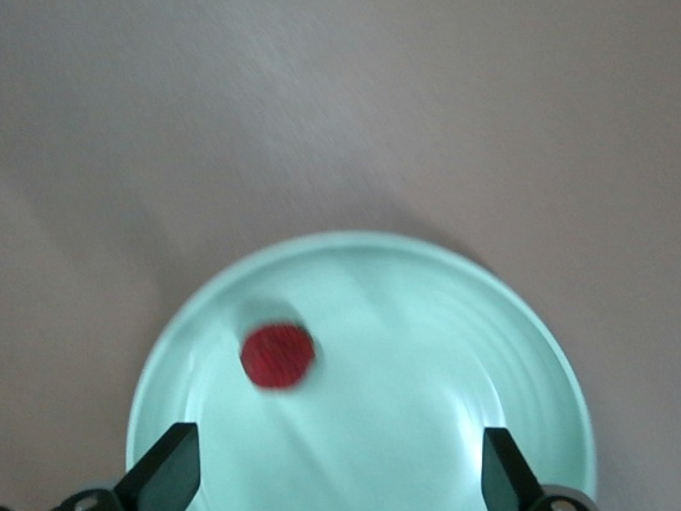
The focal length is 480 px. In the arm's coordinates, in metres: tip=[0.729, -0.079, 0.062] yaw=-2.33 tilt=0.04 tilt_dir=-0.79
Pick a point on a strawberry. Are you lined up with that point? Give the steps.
Strawberry: at (278, 356)
Going straight down, the gripper lands at: (349, 399)
Error right in the image: about -0.028 m
Error up in the image: about 0.026 m
Image right, in the arm's axes = (cos(yaw), sin(yaw)) = (cos(-2.33), sin(-2.33)) = (-0.688, -0.725)
Image up, in the arm's axes = (-sin(yaw), cos(yaw)) = (0.725, -0.688)
Move = error right * image right + error up * image up = -0.028 * (-0.688, -0.725) + 0.026 * (0.725, -0.688) = (0.038, 0.002) m
New position = tip + move = (0.729, -0.079) + (0.038, 0.002) = (0.767, -0.077) m
Length of the move = sqrt(0.038^2 + 0.002^2) = 0.038 m
Lined up (within 0.02 m)? 0.038 >= 0.02, so no
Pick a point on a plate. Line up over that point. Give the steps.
Plate: at (517, 341)
Going straight down, the gripper lands at: (349, 399)
Error right in the image: about 0.074 m
Error up in the image: about 0.028 m
Image right, in the arm's axes = (cos(yaw), sin(yaw)) = (cos(-2.33), sin(-2.33)) = (-0.688, -0.725)
Image up, in the arm's axes = (-sin(yaw), cos(yaw)) = (0.725, -0.688)
Move = error right * image right + error up * image up = 0.074 * (-0.688, -0.725) + 0.028 * (0.725, -0.688) = (-0.031, -0.073) m
New position = tip + move = (0.729, -0.079) + (-0.031, -0.073) = (0.698, -0.152) m
Length of the move = sqrt((-0.031)^2 + (-0.073)^2) = 0.079 m
Lined up before moving (within 0.02 m)? 0.079 >= 0.02, so no
